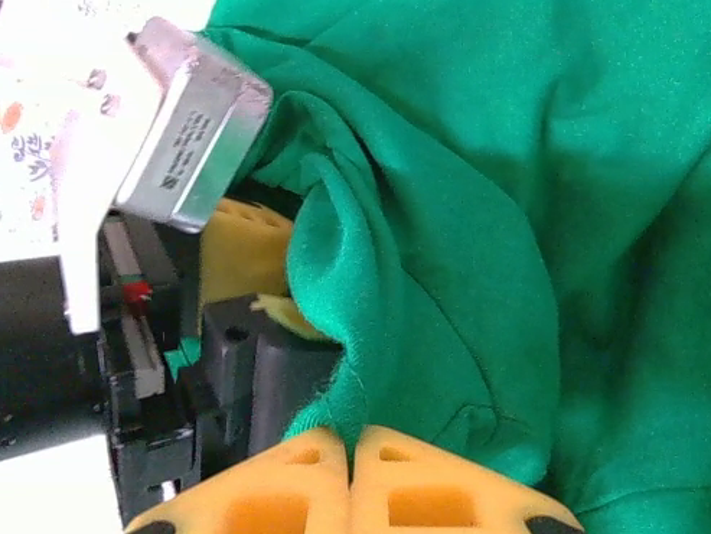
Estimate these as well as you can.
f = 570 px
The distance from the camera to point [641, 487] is 15.4cm.
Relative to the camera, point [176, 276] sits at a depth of 15.5cm.
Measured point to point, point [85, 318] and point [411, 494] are 10.4cm apart.
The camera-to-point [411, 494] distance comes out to 7.4cm.
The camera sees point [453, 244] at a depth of 16.4cm.
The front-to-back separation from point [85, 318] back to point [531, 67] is 5.4cm.
